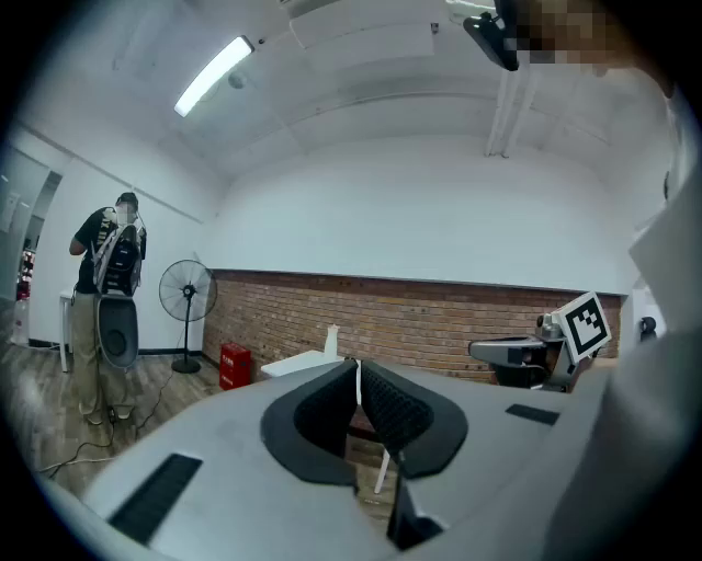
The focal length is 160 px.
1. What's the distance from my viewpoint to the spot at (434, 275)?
The depth is 1.142 m.
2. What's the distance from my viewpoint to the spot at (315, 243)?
The depth is 1.505 m.
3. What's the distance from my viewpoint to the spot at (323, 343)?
The depth is 1.426 m.
